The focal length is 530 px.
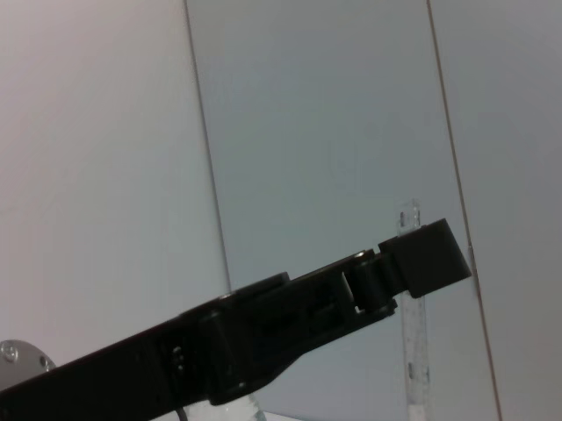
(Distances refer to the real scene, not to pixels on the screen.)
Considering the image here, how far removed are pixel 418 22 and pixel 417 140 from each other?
0.120m

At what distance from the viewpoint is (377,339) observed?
607 millimetres

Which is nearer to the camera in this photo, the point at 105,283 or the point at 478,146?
the point at 478,146

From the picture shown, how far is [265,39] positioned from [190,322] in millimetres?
648

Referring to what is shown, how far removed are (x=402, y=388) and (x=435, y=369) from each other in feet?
0.168

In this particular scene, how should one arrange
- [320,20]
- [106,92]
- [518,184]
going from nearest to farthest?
[518,184] < [320,20] < [106,92]

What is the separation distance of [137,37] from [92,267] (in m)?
0.342

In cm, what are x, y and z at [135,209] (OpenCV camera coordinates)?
(-21.3, -0.4, 75.0)

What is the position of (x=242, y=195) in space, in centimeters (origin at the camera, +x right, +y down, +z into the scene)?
(-6.5, -2.5, 78.0)

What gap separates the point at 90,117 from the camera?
728mm

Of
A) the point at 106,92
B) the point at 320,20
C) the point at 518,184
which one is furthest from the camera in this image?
the point at 106,92

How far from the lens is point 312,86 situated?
26.15 inches

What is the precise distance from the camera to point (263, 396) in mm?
770

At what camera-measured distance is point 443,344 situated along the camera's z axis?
0.543 meters

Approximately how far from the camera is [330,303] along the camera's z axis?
0.444ft

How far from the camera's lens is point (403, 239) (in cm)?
14.0

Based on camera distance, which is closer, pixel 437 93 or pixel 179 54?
pixel 437 93

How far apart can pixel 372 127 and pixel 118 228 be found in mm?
372

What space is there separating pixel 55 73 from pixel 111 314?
0.327 metres

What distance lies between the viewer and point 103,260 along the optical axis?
2.343 feet

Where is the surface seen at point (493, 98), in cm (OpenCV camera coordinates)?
(19.0, -10.4, 49.2)

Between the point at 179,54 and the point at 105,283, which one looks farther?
the point at 179,54

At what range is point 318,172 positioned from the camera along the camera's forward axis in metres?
0.664
